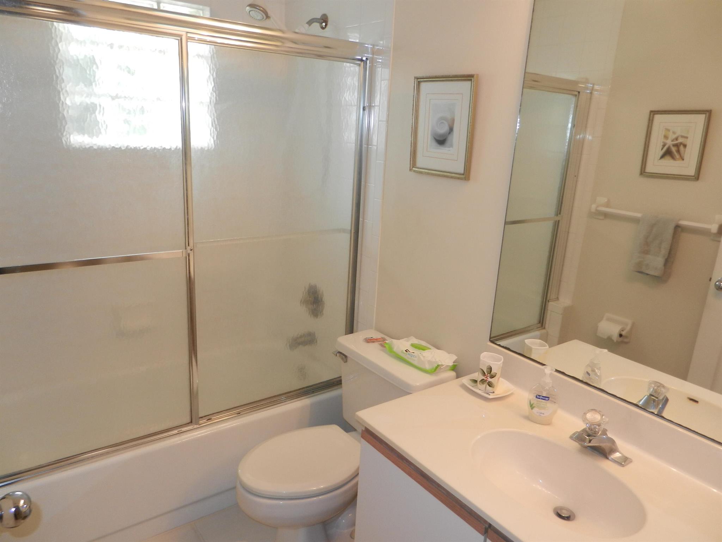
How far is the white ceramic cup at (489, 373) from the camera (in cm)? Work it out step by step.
Edge pixels: (492, 353), (486, 393)
Physical size ≈ 12.8 cm
Size in the image = √((492 − 486)² + (393 − 353)²) = 40 px
Focal length ≈ 520 px
Distance from the camera = focal length × physical size / size in the image = 520 × 12.8 / 40 = 166.4 cm
